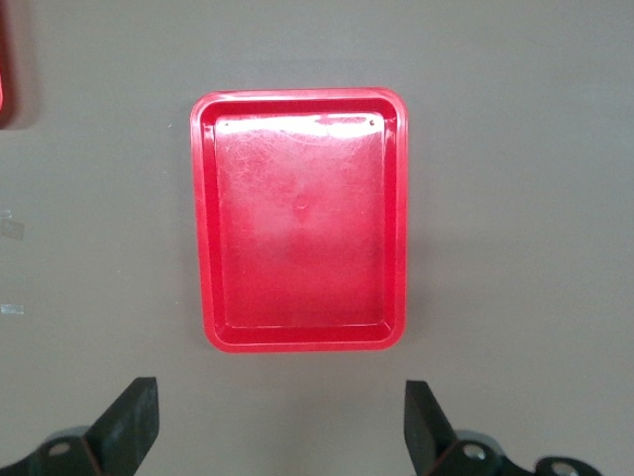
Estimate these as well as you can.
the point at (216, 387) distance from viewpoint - 59.4 centimetres.
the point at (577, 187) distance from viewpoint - 55.2 centimetres.
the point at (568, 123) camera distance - 53.9 centimetres.
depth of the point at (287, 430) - 60.5 centimetres.
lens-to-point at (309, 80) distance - 52.9 centimetres.
